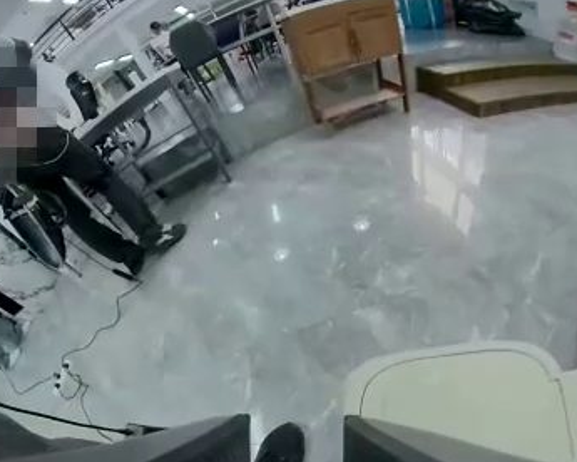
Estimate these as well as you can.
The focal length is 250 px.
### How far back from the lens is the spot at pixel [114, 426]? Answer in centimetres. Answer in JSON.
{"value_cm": 73.6}

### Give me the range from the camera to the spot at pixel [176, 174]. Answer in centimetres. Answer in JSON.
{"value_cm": 178.5}

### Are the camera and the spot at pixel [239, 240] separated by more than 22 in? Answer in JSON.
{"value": true}

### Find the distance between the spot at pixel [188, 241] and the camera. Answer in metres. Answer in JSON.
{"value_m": 1.423}

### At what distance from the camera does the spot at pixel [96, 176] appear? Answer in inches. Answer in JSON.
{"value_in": 45.0}

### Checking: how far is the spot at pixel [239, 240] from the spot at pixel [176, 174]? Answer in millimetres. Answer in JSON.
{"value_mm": 900}

